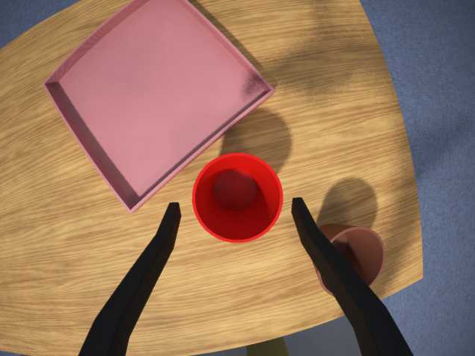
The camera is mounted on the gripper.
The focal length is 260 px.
how far is the cup @ (356,251) away from the gripper tips
A. 0.240 m B. 0.394 m C. 0.648 m
Answer:
A
To line the hand up with the spot at (394,235), how far left or right, and how far up or down?
A. right by 0.246 m, down by 0.154 m B. right by 0.246 m, up by 0.154 m C. left by 0.246 m, down by 0.154 m D. left by 0.246 m, up by 0.154 m
Answer:
A
What planar nudge makes the fingers point straight at the tray @ (153,94)?
A. left by 0.105 m, down by 0.032 m B. left by 0.105 m, up by 0.032 m C. right by 0.105 m, down by 0.032 m D. right by 0.105 m, up by 0.032 m
Answer:
B
Could you work out how far sideways the hand needs to shift to line up with the cup @ (237,197)?
Answer:
right by 0.005 m
What offset, measured in the gripper's frame, separates the fingertips from the spot at (255,55)?
A. left by 0.032 m, down by 0.078 m, forward by 0.237 m B. right by 0.032 m, down by 0.078 m, forward by 0.237 m C. left by 0.032 m, up by 0.078 m, forward by 0.237 m D. right by 0.032 m, up by 0.078 m, forward by 0.237 m
Answer:
D
In a straight line, how far is the spot at (59,172) from the fingertips?
A. 0.312 m B. 0.645 m C. 1.332 m
Answer:
A
